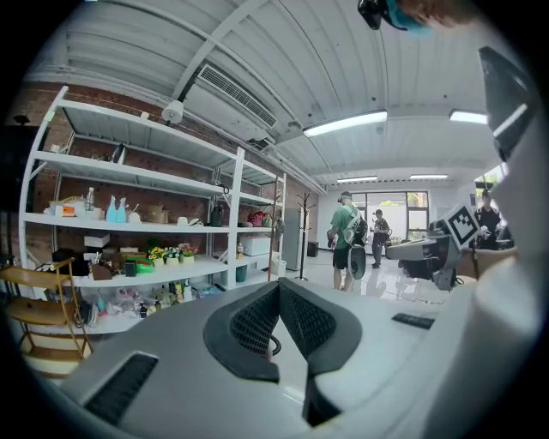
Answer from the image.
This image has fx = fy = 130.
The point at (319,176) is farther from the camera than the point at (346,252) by 2.58 meters.
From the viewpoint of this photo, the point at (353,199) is 5.07 meters away.
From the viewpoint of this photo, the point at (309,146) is 2.67 meters away.
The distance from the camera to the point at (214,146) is 1.15 meters.
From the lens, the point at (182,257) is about 1.21 meters away.
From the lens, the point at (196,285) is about 1.50 meters away.
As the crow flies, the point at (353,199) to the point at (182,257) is 5.95 meters.
